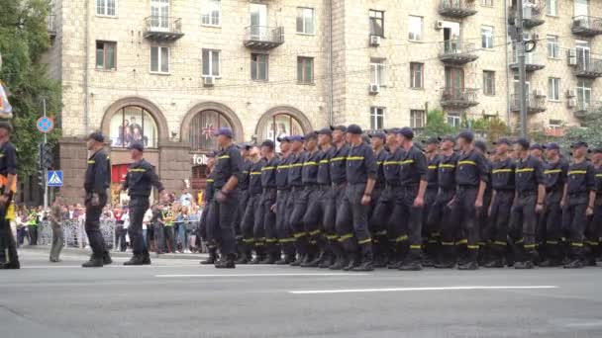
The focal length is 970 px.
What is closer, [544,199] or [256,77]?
[544,199]

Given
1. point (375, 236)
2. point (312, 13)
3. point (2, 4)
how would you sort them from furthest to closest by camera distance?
point (312, 13)
point (2, 4)
point (375, 236)

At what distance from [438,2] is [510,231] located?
39.0 meters

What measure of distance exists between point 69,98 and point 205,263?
97.7ft

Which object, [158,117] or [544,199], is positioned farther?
[158,117]

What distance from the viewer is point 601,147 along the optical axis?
1822 centimetres

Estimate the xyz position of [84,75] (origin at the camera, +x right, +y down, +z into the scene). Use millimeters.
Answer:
(-9962, -4308, 44656)

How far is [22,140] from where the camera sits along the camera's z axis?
138 ft

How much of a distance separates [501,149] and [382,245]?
3.05 meters

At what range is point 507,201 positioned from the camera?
1673cm

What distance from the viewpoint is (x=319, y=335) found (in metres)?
6.88

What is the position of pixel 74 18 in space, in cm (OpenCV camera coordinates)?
(-1034, -690, 4434)

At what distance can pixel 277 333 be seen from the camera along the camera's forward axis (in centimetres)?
691

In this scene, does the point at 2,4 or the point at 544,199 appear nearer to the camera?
the point at 544,199

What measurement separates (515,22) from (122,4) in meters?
22.4

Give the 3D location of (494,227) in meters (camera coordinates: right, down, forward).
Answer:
(3.37, 1.02, 16.86)

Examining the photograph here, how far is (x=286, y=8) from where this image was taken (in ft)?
164

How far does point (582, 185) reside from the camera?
56.2ft

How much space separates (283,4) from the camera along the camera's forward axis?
164 feet

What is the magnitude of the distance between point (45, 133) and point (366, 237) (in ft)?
85.9

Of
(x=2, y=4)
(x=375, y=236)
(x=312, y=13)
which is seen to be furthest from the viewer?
(x=312, y=13)

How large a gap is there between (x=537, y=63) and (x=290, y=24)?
16599mm

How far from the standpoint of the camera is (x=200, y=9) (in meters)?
47.7
